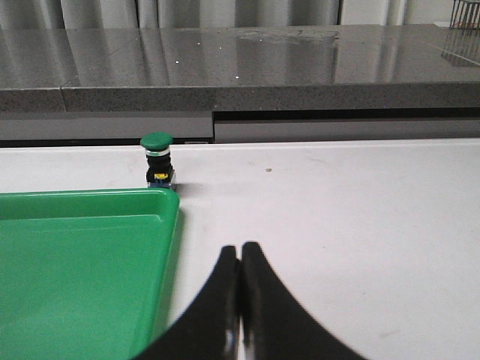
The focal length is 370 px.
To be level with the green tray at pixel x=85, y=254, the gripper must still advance 22 cm.
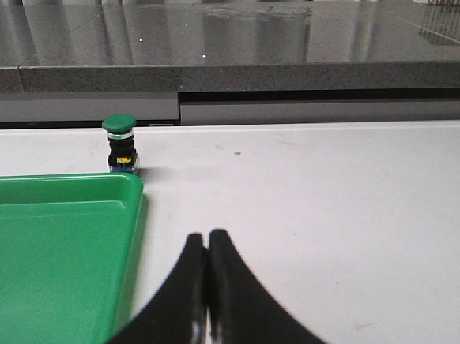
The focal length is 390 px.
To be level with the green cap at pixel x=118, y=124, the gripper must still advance 32 cm.
